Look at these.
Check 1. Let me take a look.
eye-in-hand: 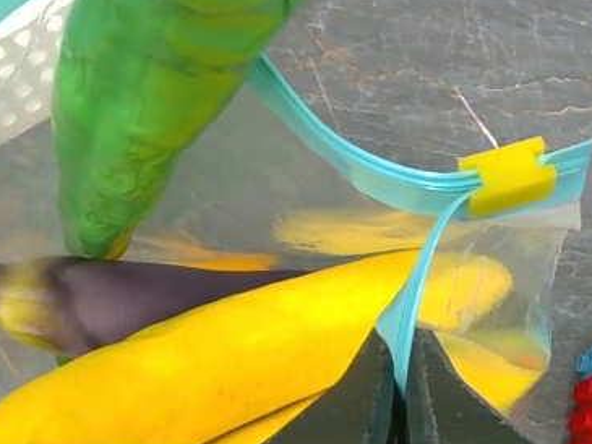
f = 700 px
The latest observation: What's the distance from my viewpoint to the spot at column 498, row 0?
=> 44.3 cm
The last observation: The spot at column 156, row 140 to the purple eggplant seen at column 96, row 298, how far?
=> 8.4 cm
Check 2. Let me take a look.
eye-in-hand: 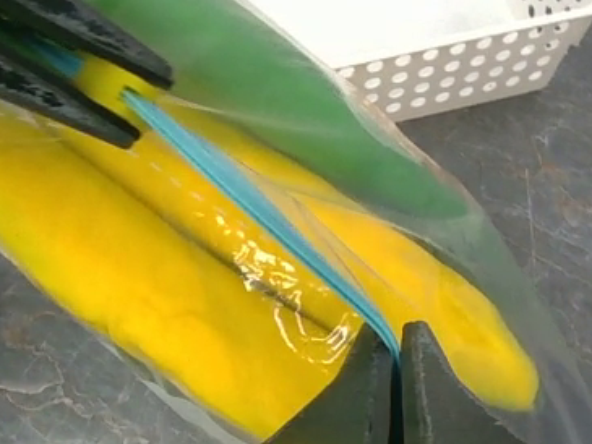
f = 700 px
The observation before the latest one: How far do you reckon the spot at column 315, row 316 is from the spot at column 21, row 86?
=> 24.7 cm
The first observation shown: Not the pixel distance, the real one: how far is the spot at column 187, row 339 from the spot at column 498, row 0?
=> 34.4 cm
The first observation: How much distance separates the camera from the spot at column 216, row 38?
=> 11.2 cm
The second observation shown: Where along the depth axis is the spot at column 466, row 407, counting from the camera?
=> 9.3 cm
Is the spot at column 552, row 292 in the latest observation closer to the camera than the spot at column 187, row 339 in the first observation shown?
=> Nope
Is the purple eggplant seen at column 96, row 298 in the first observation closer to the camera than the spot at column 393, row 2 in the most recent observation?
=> Yep
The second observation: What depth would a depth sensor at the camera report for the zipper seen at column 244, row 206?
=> 14.9 cm
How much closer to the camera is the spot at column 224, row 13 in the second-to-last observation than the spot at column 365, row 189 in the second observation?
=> 7.9 cm
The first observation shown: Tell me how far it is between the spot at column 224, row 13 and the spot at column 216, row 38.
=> 0.9 cm
